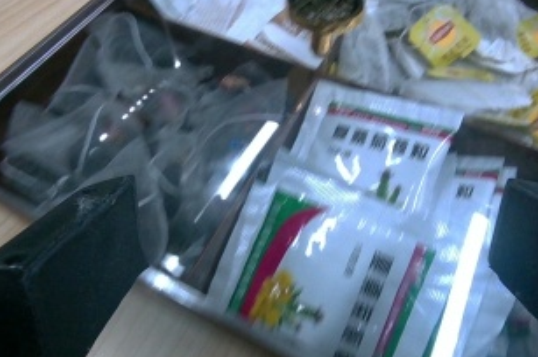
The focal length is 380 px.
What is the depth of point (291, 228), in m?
0.15
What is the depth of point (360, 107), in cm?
18.0
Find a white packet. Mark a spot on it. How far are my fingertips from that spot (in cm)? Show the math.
Where the fingertips would meet: pixel (312, 204), depth ≈ 11.4 cm
White packet: pixel (374, 137), depth ≈ 17.0 cm
Ahead = object depth - fingertip depth = 17.0 - 11.4 = 5.6 cm
Right of the fingertips ≈ 3.2 cm
Down from the fingertips ≈ -2.6 cm
Straight-line distance = sqrt(ahead^2 + right^2 + down^2) = sqrt(5.6^2 + 3.2^2 + (-2.6)^2) = 7.0 cm
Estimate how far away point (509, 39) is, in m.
0.21
